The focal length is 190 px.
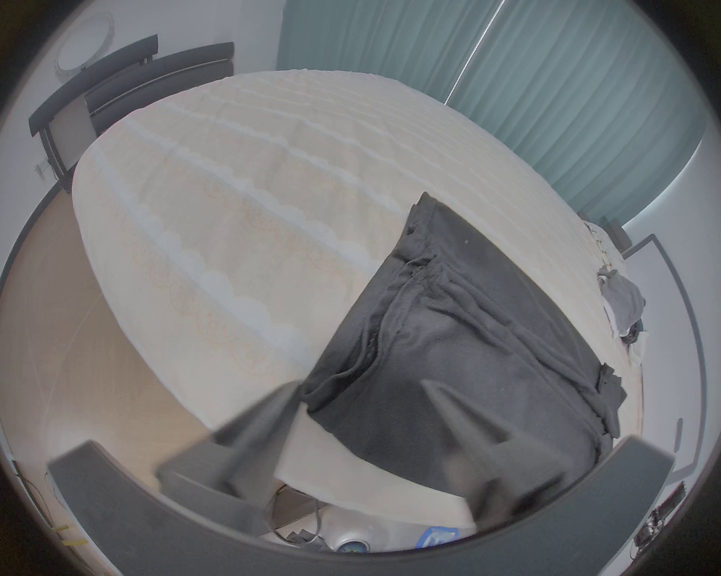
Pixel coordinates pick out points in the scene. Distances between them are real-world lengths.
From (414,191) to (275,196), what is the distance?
14.6 centimetres

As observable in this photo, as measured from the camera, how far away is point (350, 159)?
0.197m

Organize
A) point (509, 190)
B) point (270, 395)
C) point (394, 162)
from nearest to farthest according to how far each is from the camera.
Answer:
point (270, 395) → point (394, 162) → point (509, 190)

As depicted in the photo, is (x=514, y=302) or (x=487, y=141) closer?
(x=514, y=302)

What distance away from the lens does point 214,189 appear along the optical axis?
0.131m

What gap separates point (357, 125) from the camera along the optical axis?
248 millimetres

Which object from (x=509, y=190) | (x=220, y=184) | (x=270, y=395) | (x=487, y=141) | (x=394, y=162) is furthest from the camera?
(x=487, y=141)

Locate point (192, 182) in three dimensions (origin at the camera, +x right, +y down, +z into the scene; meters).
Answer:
(-0.150, -0.095, 0.128)

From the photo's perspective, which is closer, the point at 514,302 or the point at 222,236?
the point at 222,236

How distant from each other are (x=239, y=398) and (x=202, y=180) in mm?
180

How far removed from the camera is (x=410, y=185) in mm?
205

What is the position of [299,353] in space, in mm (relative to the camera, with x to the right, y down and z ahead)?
(-33, 36, 102)

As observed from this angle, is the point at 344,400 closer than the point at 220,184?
Yes

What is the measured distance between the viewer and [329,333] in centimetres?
11.1

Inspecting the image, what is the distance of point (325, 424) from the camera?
91 mm

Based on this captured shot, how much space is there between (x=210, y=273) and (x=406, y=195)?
191 millimetres

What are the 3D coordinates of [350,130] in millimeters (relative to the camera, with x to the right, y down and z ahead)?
(-13, -227, 233)

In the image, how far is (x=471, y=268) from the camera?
0.156 meters

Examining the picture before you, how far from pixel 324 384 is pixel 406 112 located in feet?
1.919

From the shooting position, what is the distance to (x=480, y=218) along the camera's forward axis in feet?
0.722

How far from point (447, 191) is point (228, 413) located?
302 mm

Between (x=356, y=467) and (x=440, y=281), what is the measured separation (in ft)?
0.434

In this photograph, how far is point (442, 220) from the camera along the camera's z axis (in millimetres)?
168
